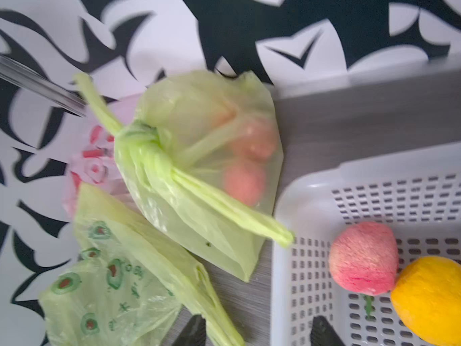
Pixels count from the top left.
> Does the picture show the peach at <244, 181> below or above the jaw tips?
Above.
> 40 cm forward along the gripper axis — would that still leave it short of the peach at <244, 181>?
No.
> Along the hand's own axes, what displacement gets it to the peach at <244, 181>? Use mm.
Left 28 mm / down 26 mm / forward 207 mm.
